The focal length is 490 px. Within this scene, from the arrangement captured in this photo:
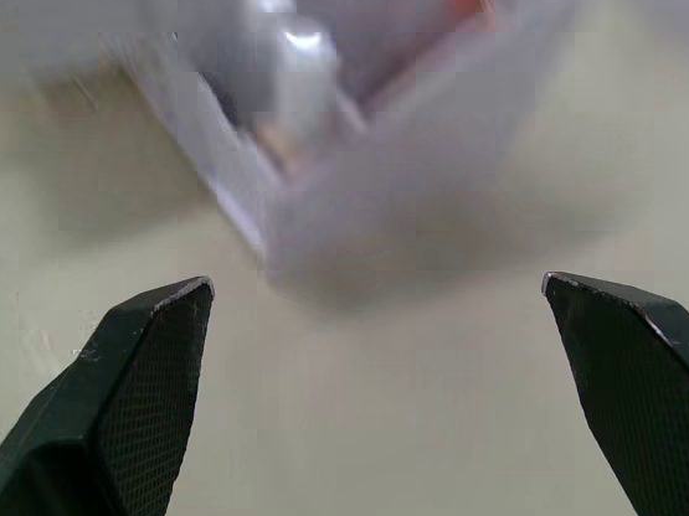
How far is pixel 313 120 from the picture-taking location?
21.4cm

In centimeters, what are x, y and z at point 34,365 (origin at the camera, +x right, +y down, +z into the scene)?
(-13.8, 4.8, 21.3)

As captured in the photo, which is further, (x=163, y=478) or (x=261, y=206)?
(x=261, y=206)

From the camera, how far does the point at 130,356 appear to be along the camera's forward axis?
0.210 feet

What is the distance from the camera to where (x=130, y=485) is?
0.062 metres

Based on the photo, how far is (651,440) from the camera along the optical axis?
7.0 centimetres

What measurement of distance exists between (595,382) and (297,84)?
16.5cm

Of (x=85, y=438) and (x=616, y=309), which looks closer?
(x=85, y=438)

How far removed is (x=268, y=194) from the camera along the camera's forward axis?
0.227 m

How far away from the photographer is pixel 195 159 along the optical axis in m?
0.292

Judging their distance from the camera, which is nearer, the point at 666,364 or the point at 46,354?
the point at 666,364

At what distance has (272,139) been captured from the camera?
0.227m

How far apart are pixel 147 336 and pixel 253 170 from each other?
174mm

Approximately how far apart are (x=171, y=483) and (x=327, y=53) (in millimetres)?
171

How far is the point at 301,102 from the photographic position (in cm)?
21.0

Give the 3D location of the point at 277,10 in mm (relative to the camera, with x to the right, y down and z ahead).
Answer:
(-31, -117, 225)

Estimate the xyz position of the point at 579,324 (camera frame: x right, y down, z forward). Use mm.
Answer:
(44, 12, 91)

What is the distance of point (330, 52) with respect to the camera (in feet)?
0.651

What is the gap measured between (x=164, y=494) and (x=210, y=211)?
8.74 inches

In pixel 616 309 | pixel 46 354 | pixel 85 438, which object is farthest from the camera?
pixel 46 354

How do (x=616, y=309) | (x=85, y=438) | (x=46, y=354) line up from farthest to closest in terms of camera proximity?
(x=46, y=354), (x=616, y=309), (x=85, y=438)
